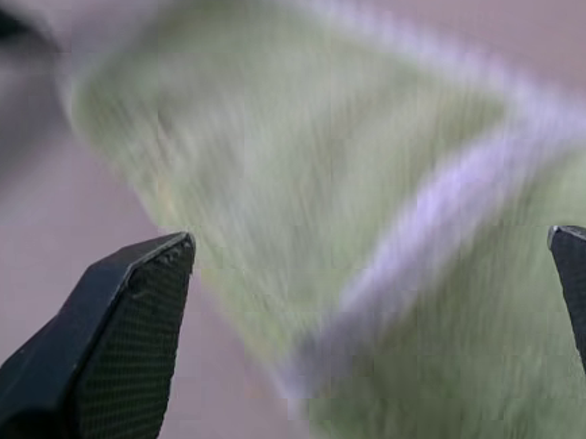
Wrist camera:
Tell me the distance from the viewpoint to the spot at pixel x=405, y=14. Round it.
0.18m.
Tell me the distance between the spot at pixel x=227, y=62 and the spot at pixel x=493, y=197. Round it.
0.12m.
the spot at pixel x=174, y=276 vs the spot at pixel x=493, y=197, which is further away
The spot at pixel x=493, y=197.
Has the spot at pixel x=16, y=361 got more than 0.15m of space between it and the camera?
No.
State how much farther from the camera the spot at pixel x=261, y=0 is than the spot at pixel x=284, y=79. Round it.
0.03m.
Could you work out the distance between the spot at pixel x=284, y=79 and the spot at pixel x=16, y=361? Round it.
0.14m.
